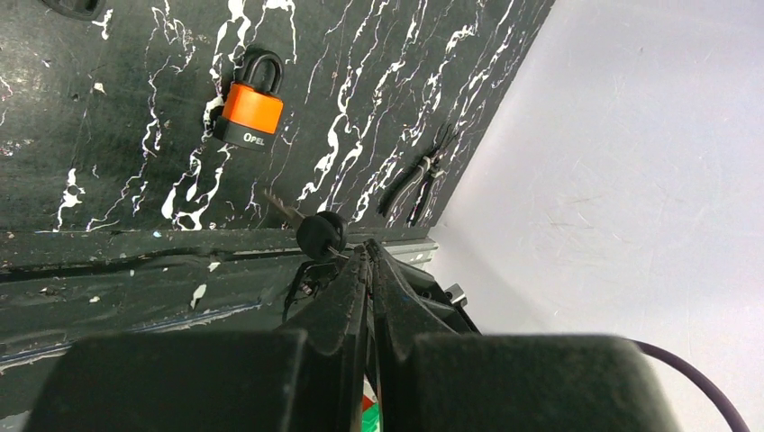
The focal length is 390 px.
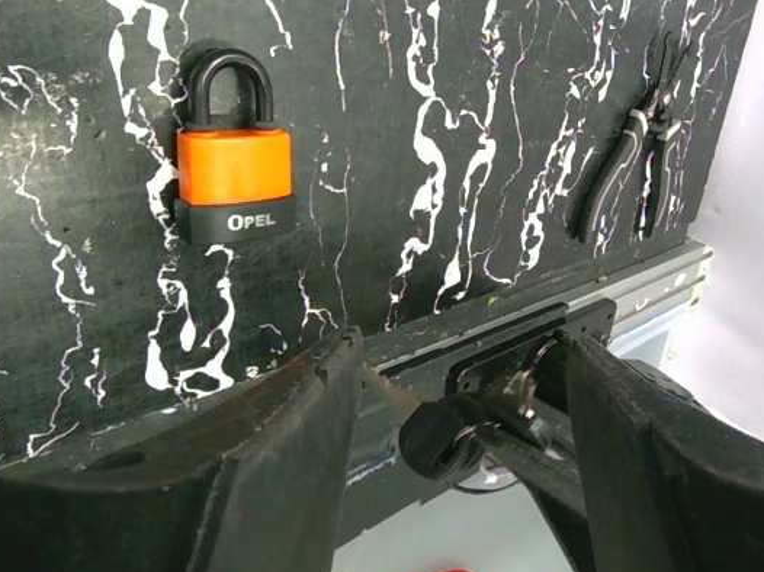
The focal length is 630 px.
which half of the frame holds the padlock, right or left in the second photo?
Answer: left
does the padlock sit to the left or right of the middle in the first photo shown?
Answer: left
